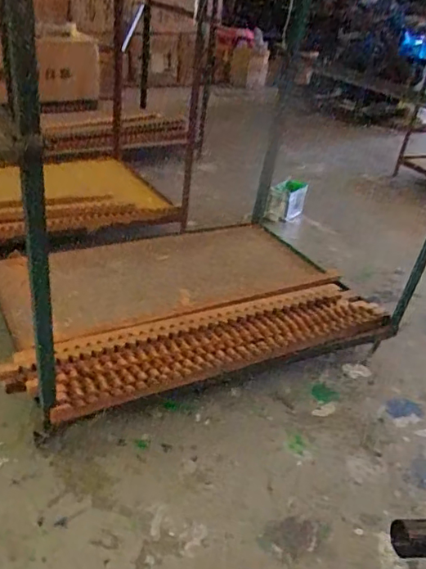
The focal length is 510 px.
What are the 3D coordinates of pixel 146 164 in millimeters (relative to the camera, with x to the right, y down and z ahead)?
(-305, -537, 2405)

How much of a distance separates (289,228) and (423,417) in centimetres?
99.7

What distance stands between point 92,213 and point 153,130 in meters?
0.84

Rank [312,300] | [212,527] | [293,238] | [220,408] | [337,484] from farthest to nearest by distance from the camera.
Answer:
[293,238] → [312,300] → [220,408] → [337,484] → [212,527]

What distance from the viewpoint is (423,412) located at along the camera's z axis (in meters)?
1.27

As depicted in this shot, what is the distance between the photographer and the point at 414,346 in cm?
148.8

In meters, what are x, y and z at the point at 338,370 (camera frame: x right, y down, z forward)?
(0.322, 0.223, 1.336)

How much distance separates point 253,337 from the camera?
47.52 inches

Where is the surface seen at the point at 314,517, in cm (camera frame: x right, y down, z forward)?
(19.5, 44.7, 95.8)

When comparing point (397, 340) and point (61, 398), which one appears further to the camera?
point (397, 340)

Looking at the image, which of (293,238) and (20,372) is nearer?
(20,372)

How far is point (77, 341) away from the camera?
1.10 metres

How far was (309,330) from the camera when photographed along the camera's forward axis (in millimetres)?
1271

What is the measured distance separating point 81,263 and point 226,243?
0.51 m

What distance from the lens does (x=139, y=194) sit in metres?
1.80

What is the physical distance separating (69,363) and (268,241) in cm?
87.3

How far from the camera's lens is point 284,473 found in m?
1.03

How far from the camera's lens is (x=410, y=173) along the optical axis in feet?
8.18

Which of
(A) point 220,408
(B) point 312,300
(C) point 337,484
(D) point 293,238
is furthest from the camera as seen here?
(D) point 293,238

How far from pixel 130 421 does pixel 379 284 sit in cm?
96.7

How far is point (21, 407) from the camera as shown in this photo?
1068 mm

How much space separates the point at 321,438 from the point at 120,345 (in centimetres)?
49.5

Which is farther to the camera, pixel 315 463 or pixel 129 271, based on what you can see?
pixel 129 271
